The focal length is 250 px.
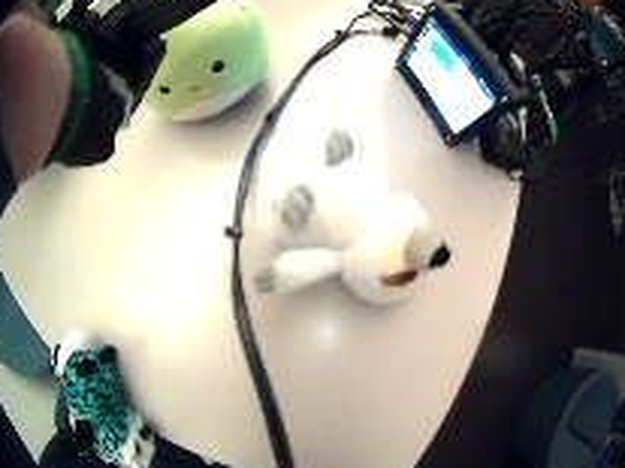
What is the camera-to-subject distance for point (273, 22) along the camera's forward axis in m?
0.243

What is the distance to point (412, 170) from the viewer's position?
9.22 inches

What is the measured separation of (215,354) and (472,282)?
0.882 feet

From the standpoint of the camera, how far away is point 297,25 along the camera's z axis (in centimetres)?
24.1

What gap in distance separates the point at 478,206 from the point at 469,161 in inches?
2.17

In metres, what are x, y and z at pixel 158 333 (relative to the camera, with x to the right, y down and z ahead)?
(-0.142, 0.091, 0.187)

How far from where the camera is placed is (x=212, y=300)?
199mm

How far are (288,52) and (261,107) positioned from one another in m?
0.084

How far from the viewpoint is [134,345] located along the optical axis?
18.2 centimetres

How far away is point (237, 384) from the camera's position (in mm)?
192

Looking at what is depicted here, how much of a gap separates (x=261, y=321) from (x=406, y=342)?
140 millimetres

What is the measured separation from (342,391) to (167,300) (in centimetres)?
18.1

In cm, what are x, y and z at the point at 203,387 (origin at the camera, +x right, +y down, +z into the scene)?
(-10.2, 14.2, 18.7)

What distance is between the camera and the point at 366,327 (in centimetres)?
21.6

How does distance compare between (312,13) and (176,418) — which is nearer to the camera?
(176,418)

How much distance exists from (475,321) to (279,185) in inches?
9.86

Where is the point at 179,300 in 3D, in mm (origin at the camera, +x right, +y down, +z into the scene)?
(-117, 59, 193)

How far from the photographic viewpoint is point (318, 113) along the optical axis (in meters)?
0.228

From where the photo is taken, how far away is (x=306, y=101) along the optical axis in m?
0.229
